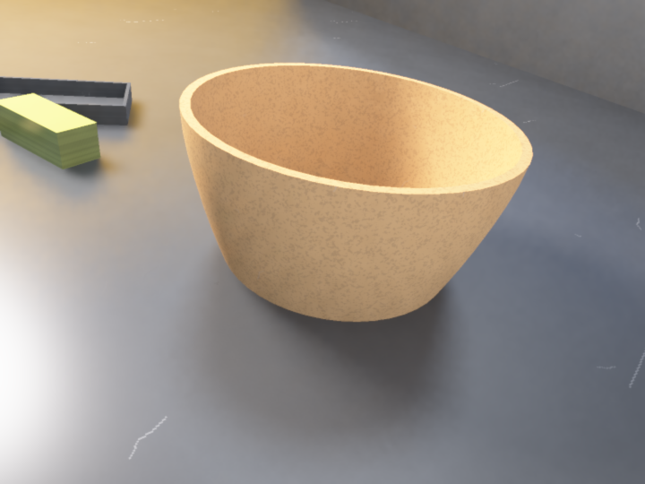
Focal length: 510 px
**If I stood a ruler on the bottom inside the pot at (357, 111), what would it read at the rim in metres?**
0.07 meters

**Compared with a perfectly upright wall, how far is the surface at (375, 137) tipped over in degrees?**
15 deg

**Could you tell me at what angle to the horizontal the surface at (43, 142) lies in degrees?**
90 deg

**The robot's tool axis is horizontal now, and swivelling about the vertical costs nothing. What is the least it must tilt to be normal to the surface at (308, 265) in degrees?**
15 deg

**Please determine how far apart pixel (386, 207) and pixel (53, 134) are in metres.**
0.23 meters

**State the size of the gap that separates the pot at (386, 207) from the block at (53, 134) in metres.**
0.10 meters

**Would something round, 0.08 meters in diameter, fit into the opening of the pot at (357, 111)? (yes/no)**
Yes

